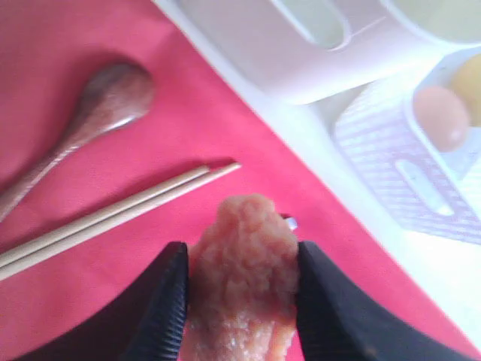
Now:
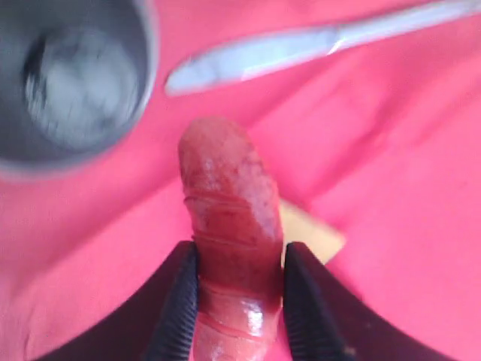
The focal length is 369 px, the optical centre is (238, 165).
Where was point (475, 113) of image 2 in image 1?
hidden
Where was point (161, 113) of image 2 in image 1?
out of view
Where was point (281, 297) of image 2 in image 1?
on the gripper
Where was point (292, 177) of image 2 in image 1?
out of view
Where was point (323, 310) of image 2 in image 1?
on the gripper
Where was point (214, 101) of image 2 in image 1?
out of view
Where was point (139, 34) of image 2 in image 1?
out of view
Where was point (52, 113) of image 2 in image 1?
out of view
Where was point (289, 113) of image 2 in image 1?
out of view
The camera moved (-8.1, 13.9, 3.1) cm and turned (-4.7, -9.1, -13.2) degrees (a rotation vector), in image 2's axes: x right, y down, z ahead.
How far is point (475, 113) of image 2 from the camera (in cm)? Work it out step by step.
Same point in image 1: hidden, so can't triangulate
Estimated depth ≈ 24.4 cm
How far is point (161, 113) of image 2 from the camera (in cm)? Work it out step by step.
Same point in image 1: out of view, so can't triangulate
Estimated depth ≈ 20.7 cm
